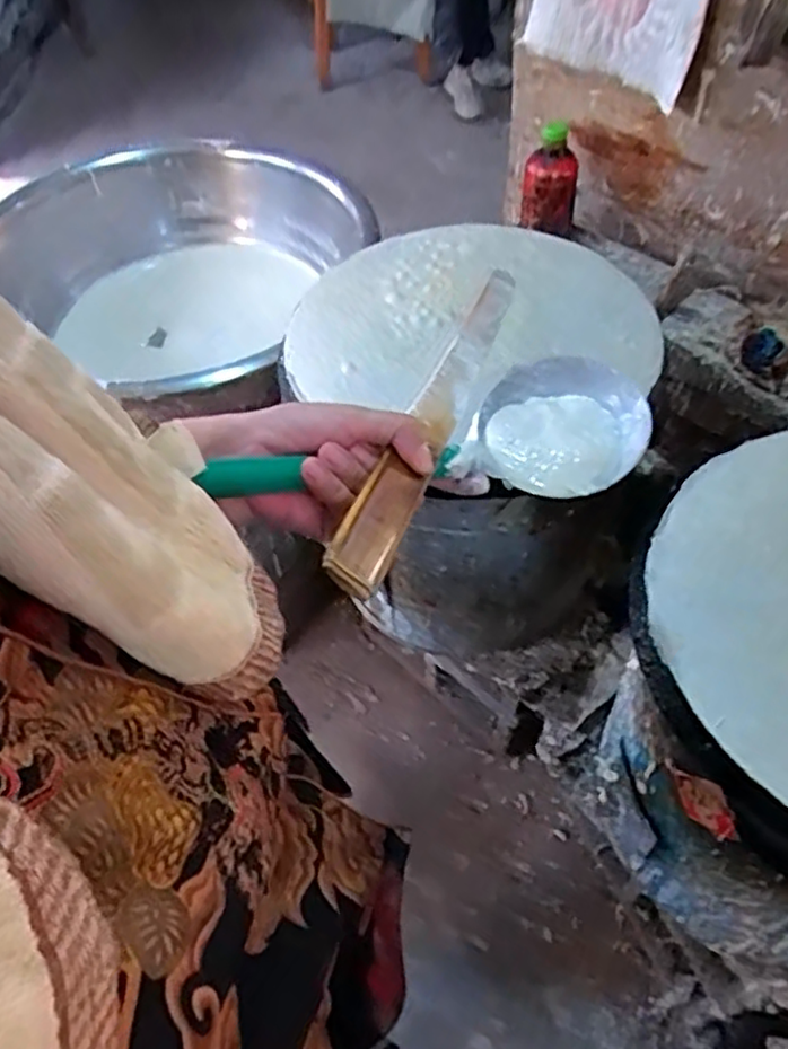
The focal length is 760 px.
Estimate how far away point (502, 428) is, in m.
0.422
